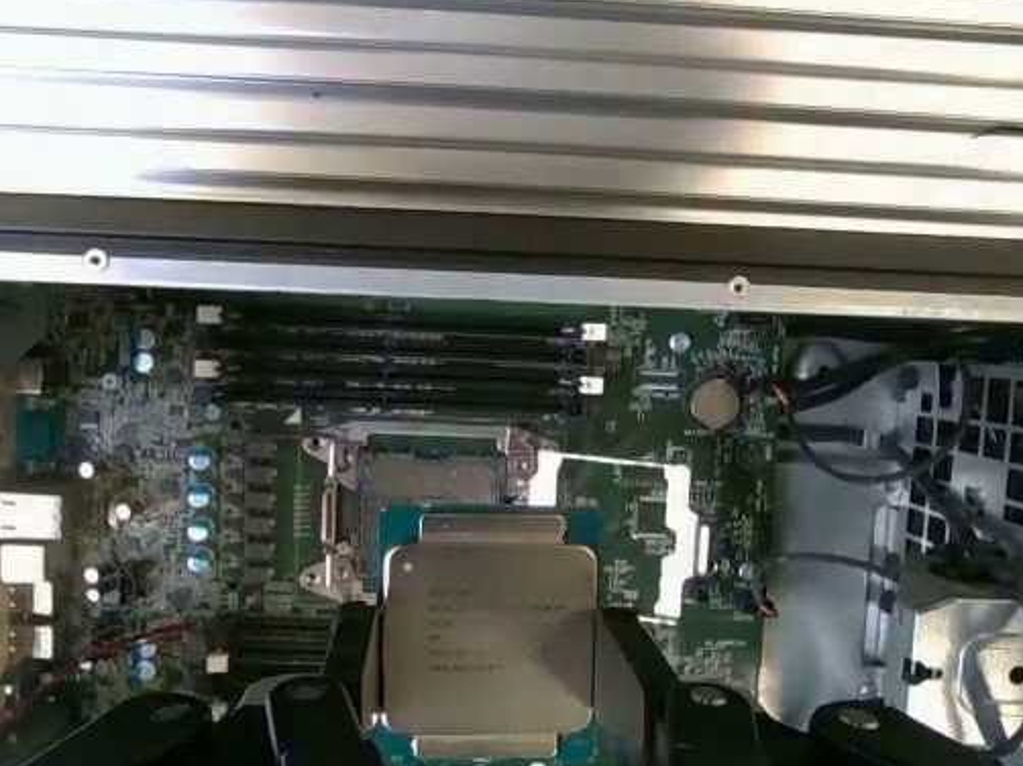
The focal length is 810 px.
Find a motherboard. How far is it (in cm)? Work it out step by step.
Position in the image: (235, 443)
Opposite edges: (65, 500), (768, 520)
Apparent span = √((768 - 65)² + (520 - 500)²) = 703 px
Actual span ≈ 28.3 cm
Depth = focal length × actual span / apparent span = 810 × 28.3 / 703 = 32.6 cm
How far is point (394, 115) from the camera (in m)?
0.34
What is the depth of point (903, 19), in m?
0.34
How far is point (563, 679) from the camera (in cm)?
14.8
